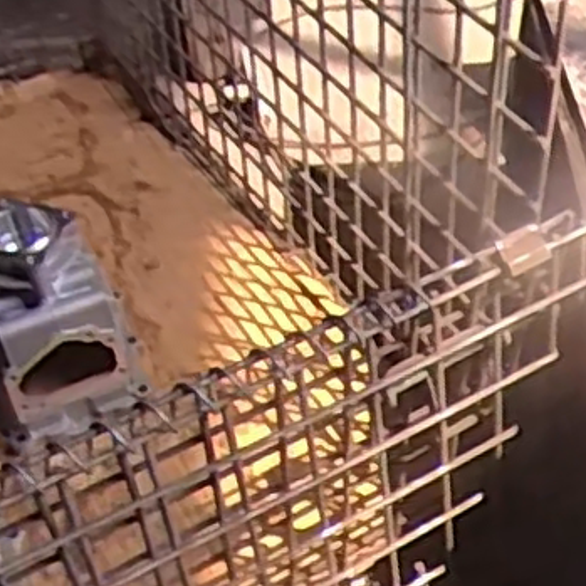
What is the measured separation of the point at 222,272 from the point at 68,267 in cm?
27.3

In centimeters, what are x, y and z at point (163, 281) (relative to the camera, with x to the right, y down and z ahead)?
(-15.5, -1.3, 126.0)

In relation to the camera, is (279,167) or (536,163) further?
(279,167)

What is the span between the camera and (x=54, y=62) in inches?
61.53

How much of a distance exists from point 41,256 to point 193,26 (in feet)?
1.375

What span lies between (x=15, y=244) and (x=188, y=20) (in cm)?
39.8

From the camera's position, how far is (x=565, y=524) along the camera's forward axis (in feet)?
2.893

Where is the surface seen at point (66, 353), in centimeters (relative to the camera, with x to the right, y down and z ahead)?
(-22.4, 6.1, 103.6)

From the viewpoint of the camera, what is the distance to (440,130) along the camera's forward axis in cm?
81.5

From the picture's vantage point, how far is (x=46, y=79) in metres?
1.490

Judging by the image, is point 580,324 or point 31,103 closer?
point 580,324

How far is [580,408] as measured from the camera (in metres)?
0.839

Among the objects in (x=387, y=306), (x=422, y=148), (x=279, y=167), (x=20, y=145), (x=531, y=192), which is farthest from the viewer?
(x=20, y=145)

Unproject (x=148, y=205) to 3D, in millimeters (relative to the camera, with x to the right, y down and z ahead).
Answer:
(-181, -109, 1330)

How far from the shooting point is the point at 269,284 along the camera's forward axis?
122.3 cm

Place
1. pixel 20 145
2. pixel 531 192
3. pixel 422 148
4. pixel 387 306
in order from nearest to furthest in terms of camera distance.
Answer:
pixel 387 306
pixel 531 192
pixel 422 148
pixel 20 145

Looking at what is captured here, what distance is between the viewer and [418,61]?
810mm

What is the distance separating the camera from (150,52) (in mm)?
1364

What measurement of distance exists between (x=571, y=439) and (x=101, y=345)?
1.517 ft

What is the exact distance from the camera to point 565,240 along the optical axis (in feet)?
2.397

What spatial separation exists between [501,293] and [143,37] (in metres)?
0.801

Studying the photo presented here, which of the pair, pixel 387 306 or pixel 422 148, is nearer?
pixel 387 306

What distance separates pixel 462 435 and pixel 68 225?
0.429 metres
